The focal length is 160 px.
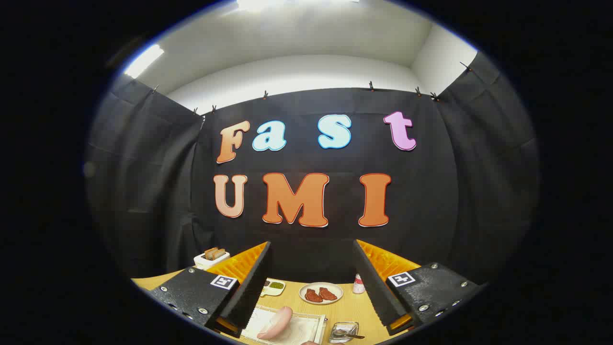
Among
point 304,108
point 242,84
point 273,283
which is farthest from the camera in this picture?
point 242,84

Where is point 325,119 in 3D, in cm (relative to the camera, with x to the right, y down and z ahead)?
(8.1, -38.2, 81.5)

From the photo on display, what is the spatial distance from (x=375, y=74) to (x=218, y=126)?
1305 millimetres

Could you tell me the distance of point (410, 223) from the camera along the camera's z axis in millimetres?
642

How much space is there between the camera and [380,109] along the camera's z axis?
765 millimetres

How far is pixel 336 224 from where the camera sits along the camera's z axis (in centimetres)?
71.7

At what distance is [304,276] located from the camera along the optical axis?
0.700m

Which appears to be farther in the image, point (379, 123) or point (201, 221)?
point (201, 221)

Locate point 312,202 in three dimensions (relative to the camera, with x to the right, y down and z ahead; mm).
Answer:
(5, 132, 754)

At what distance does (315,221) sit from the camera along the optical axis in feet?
2.419

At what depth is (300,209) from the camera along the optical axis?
767mm

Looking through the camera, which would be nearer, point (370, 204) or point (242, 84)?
point (370, 204)

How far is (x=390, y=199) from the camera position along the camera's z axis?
0.683m

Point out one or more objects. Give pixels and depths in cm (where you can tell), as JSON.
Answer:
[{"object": "small clear basket", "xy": [344, 326]}, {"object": "small bottle", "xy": [358, 283], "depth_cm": 49.0}, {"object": "wooden table", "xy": [349, 306]}, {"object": "toaster", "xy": [211, 259], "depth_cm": 52.3}, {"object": "pale tray-like stand", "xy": [306, 330]}, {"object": "white dish", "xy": [321, 293], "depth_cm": 51.6}]

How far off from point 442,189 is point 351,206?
533mm

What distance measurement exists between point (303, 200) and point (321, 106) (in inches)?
24.68

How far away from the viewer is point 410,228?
2.087ft

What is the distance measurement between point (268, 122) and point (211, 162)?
521 mm
